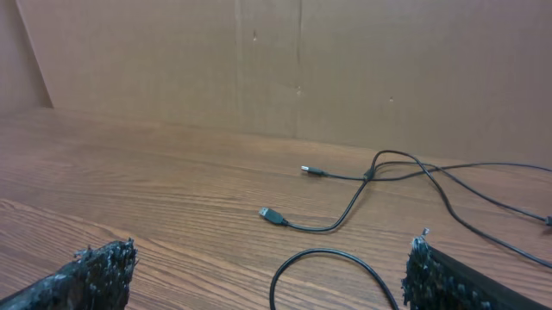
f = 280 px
does the surface at (268, 164) sit closer to the lens than the surface at (362, 204) does
1: Yes 2: No
-> 2
how far away is the surface at (513, 80) from the camera in this shot
1: 23.7 centimetres 2: 48.3 centimetres
-> 2
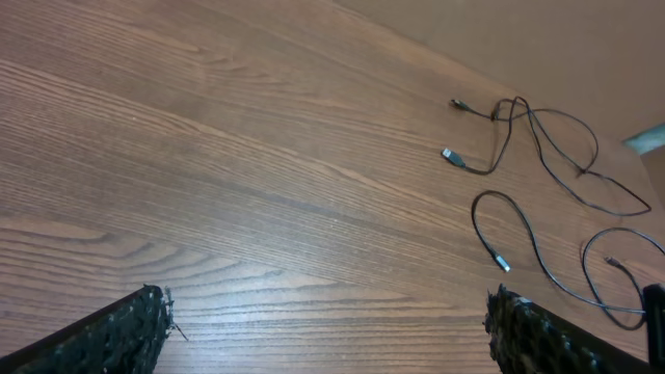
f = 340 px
does the surface at (525, 358) sit closer to the lens than the surface at (49, 44) does
1: No 2: Yes
-> 2
how far away is the surface at (323, 20) from the camera in this shot
1: 114.9 centimetres 2: 61.7 centimetres
-> 2
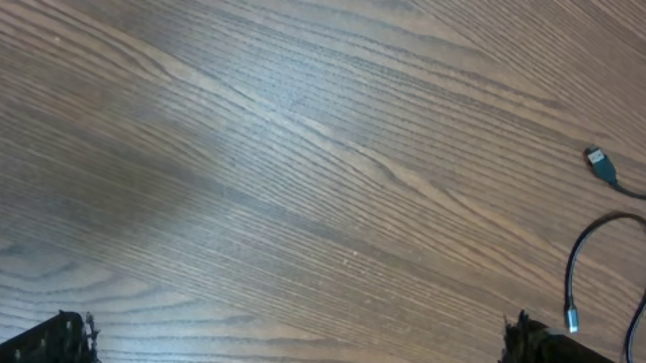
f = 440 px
does the surface at (272, 23) sit closer to the lens than the surface at (637, 123) does
1: Yes 2: No
-> 1
how far away is the surface at (51, 281) from the camera in this shot
1: 30.2 centimetres 2: 14.0 centimetres
-> 1
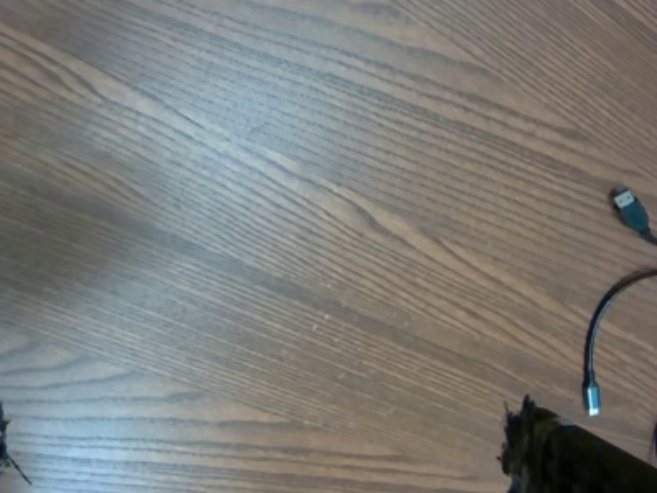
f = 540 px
does the surface at (183, 173) sit closer to the lens than the surface at (410, 248) does
1: No 2: Yes
-> 2
how far away is the surface at (111, 394) from the camera in this shot
1: 69.5 centimetres 2: 147.5 centimetres 3: 312.7 centimetres 4: 32.8 centimetres
-> 4
